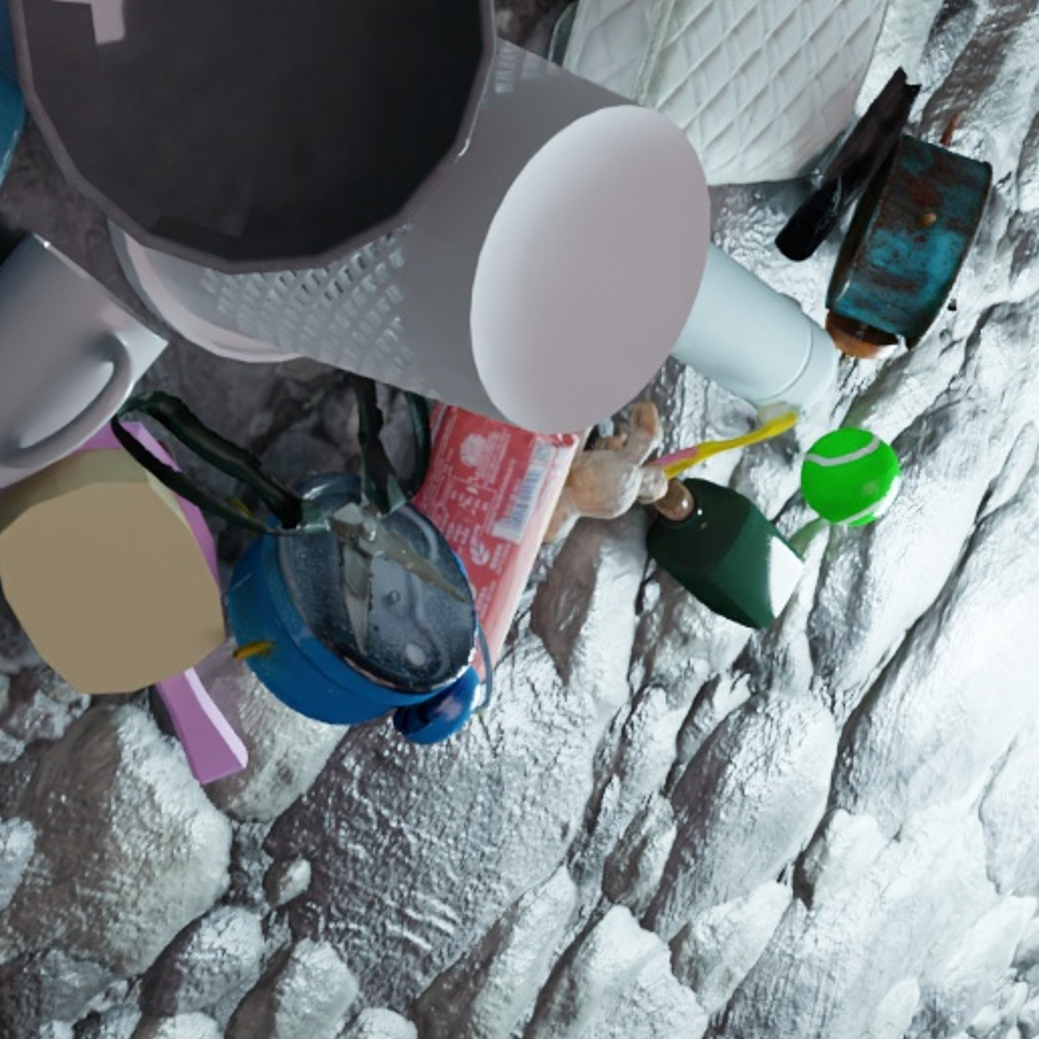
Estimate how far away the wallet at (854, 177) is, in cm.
107.9
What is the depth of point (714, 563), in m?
1.119
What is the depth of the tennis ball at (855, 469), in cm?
122.8
